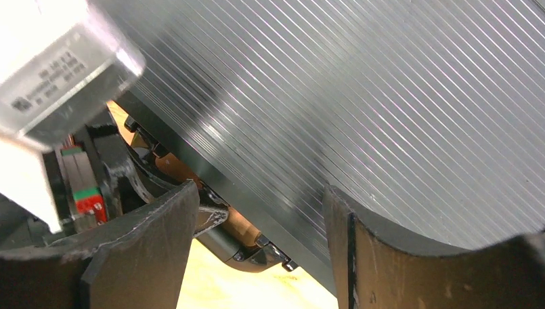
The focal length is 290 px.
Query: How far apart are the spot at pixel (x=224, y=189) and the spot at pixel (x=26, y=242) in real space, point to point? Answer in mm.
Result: 81mm
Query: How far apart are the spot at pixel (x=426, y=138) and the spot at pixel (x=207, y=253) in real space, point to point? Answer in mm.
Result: 190mm
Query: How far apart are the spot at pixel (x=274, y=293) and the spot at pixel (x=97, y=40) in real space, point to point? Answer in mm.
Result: 239mm
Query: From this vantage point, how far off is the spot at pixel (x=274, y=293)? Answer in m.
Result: 0.252m from the camera.
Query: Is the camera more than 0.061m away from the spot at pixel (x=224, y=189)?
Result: Yes
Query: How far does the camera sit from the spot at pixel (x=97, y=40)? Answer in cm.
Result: I'd estimate 7.0cm.
